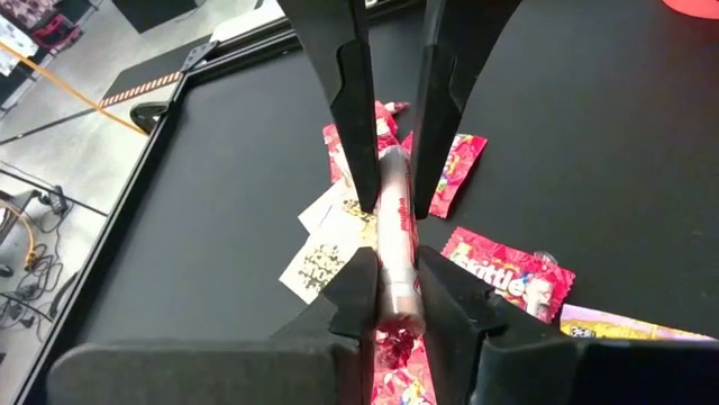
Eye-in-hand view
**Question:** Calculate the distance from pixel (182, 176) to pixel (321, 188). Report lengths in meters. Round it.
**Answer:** 0.22 m.

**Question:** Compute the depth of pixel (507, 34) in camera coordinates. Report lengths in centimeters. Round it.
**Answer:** 36 cm.

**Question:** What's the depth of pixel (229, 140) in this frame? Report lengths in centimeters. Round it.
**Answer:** 46 cm.

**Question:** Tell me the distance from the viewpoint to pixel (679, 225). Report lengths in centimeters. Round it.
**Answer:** 22 cm.

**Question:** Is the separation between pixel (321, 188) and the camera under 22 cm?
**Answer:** No.

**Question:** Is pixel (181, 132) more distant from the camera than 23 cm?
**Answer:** Yes.

